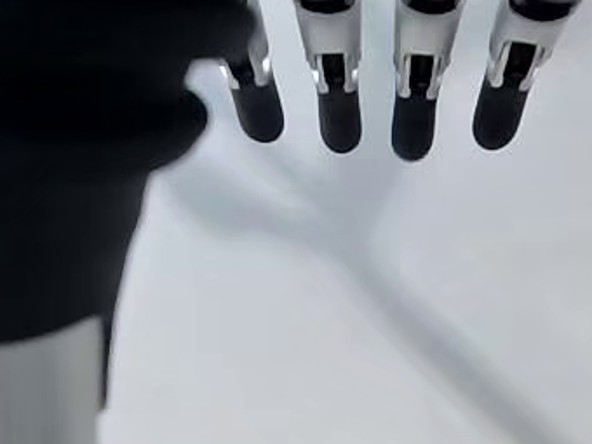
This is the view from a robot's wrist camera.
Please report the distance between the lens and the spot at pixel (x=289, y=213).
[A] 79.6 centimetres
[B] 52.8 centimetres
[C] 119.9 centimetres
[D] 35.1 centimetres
D
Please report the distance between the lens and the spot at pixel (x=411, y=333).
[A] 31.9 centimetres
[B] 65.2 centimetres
A
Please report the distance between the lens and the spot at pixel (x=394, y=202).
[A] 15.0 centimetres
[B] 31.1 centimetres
B
